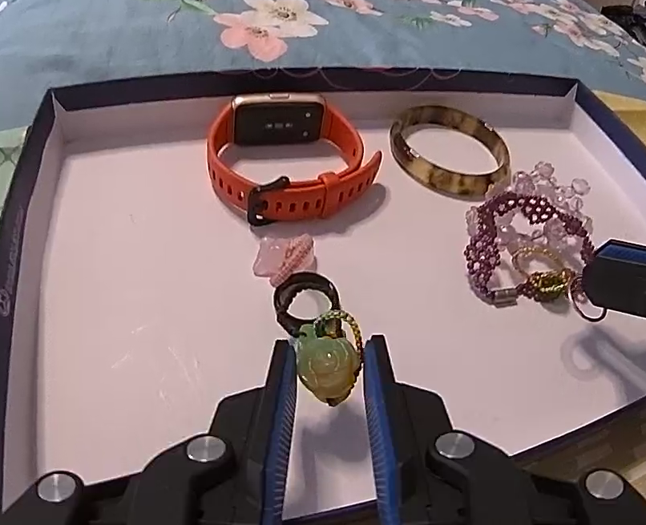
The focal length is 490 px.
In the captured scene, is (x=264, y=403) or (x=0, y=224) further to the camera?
(x=0, y=224)

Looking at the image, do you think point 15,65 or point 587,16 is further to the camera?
point 587,16

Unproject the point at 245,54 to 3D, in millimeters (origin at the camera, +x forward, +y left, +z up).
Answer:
(400, 68, 181)

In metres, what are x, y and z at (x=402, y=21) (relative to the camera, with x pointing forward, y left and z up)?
(0.547, -0.098, 0.293)

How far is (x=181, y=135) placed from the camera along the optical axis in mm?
219

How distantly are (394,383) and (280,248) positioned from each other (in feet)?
0.297

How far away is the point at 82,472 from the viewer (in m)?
0.123

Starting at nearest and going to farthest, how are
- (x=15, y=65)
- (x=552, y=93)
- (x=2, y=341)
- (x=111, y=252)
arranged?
(x=2, y=341) < (x=111, y=252) < (x=552, y=93) < (x=15, y=65)

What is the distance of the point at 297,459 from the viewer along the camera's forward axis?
13.7cm

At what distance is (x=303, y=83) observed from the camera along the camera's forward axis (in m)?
0.225

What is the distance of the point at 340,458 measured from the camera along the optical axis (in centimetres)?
13.8

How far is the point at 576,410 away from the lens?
0.508ft

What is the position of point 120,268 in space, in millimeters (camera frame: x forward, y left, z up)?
(171, 74, -3)

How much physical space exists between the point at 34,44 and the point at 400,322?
0.408m

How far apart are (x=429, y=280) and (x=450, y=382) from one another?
4.3 cm

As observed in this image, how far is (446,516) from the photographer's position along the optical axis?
0.230 ft

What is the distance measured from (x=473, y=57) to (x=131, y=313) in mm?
475

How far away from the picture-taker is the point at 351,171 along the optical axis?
19.3 cm

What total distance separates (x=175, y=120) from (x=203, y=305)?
3.89 inches

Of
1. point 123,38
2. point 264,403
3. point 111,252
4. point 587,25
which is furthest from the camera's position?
point 587,25

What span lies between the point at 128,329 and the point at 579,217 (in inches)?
8.04

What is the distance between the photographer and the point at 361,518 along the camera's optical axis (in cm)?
11.6

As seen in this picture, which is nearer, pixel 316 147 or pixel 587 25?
pixel 316 147
